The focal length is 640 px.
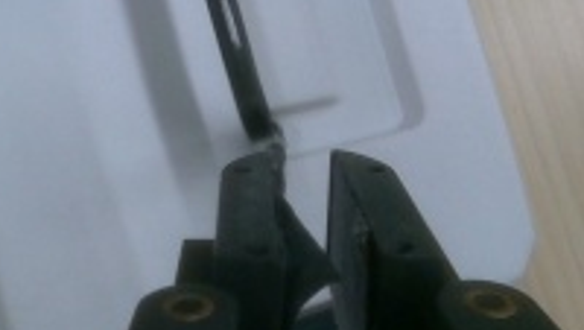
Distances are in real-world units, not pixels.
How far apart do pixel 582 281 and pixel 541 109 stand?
0.07 m

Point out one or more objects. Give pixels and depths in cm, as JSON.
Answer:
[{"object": "lid", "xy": [65, 30], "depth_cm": 19.6}]

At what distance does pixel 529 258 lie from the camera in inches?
10.38

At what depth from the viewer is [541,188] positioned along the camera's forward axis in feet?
0.90

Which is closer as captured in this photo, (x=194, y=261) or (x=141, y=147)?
(x=194, y=261)

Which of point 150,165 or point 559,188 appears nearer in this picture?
point 150,165

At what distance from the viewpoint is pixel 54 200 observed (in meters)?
0.19

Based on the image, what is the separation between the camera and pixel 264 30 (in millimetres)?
227

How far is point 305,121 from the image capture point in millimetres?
229

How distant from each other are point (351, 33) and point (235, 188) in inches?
6.04

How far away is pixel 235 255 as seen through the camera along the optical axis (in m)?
0.08

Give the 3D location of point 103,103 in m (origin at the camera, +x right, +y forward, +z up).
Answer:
(-0.060, 0.197, 0.019)

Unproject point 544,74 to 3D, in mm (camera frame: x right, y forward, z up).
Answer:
(109, 283, 39)

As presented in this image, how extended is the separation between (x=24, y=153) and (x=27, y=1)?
0.05m

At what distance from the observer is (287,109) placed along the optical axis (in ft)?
0.74

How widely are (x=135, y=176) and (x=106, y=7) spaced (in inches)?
2.22

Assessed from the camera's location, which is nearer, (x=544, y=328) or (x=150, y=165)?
(x=544, y=328)

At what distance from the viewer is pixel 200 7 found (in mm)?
217
